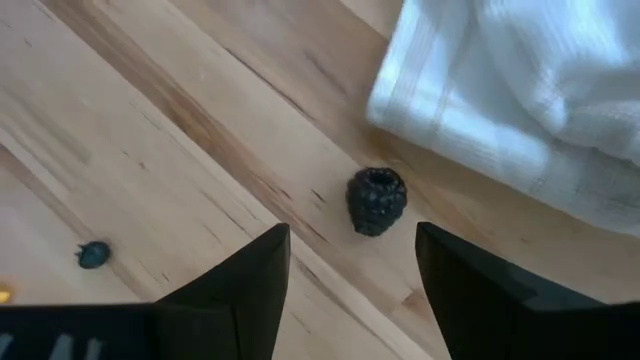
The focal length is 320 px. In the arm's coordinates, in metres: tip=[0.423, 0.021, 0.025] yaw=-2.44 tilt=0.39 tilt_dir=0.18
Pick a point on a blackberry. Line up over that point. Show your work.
Blackberry: at (377, 200)
Where the gripper would land: (365, 225)
Error right in the picture ≈ 0.005 m
Error up in the picture ≈ 0.010 m
Picture right, in the arm's axes = (cos(yaw), sin(yaw)) = (cos(-2.44), sin(-2.44)) = (-0.764, -0.645)
Picture up, in the arm's axes = (-sin(yaw), cos(yaw)) = (0.645, -0.764)
Move = error right · picture right + error up · picture up = 0.005 · (-0.764, -0.645) + 0.010 · (0.645, -0.764) = (0.003, -0.011) m
Goal = tip + move = (0.423, 0.021) + (0.003, -0.011) = (0.426, 0.010) m
Distance to move = √(0.003² + (-0.011)²) = 0.011 m
Already lined up (within 0.02 m)? 0.011 < 0.02, so yes
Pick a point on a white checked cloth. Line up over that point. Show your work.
White checked cloth: at (520, 90)
Where the gripper would land: (365, 225)
Error right in the picture ≈ 0.047 m
Error up in the picture ≈ 0.048 m
Picture right, in the arm's axes = (cos(yaw), sin(yaw)) = (cos(-2.44), sin(-2.44)) = (-0.764, -0.645)
Picture up, in the arm's axes = (-sin(yaw), cos(yaw)) = (0.645, -0.764)
Move = error right · picture right + error up · picture up = 0.047 · (-0.764, -0.645) + 0.048 · (0.645, -0.764) = (-0.005, -0.067) m
Goal = tip + move = (0.423, 0.021) + (-0.005, -0.067) = (0.418, -0.046) m
Distance to move = √((-0.005)² + (-0.067)²) = 0.067 m
Already lined up (within 0.02 m)? 0.067 ≥ 0.02, so no
